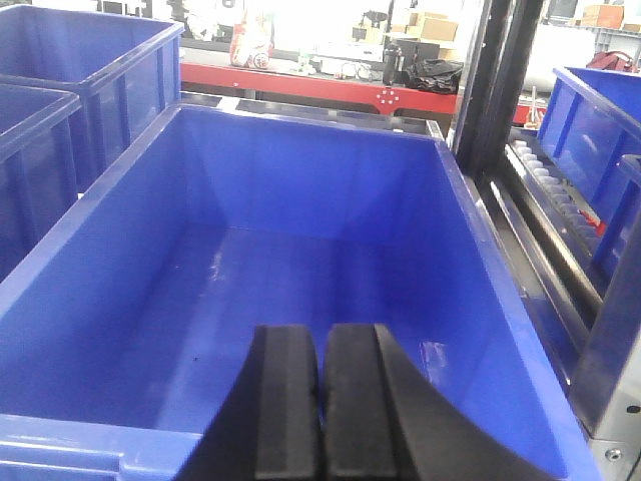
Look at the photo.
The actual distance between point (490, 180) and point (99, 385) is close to 0.782 m.
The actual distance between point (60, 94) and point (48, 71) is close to 0.559 m.
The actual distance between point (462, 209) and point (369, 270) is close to 0.206 m.
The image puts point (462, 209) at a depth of 0.481 m.
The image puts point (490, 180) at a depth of 0.975 m.
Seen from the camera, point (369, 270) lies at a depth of 0.659 m.
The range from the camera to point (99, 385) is 0.448 m.
